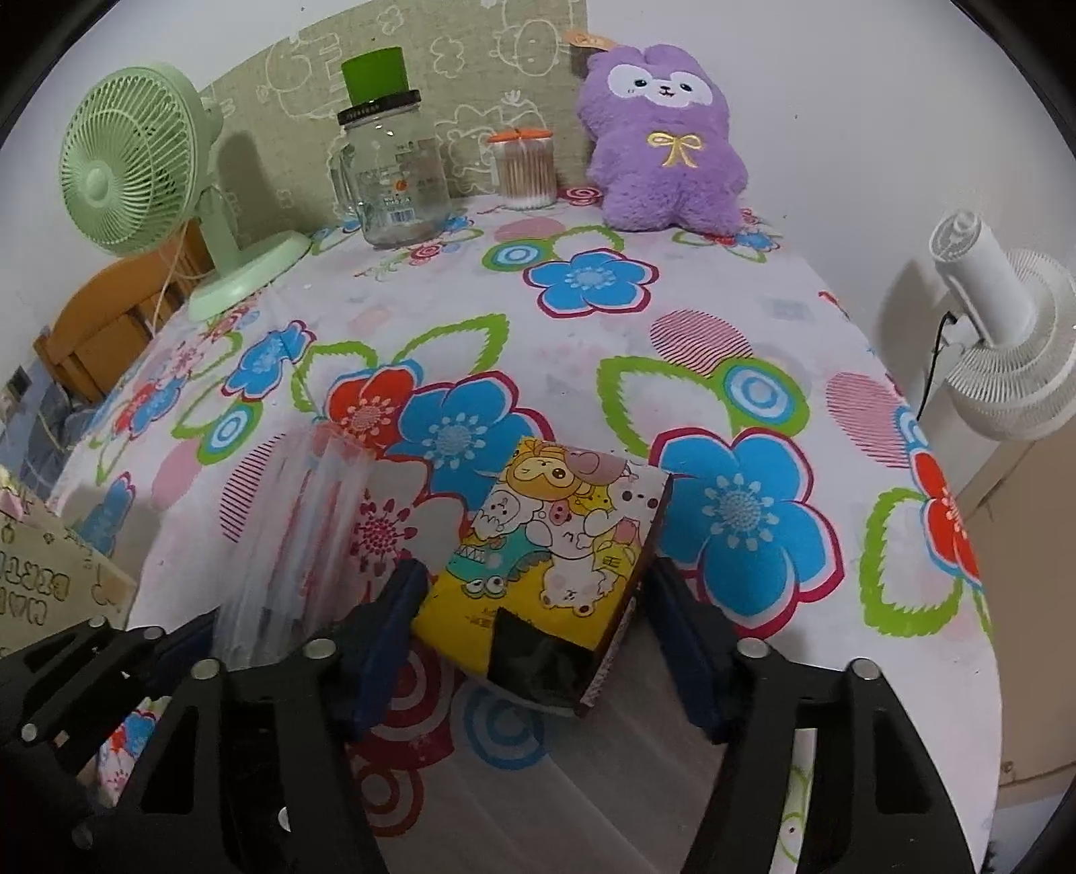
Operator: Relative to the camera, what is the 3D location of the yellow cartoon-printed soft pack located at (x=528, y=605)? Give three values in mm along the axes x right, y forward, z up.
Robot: (-1, 98, -35)
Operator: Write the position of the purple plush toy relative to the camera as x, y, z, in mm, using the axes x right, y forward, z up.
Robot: (100, 244, 223)
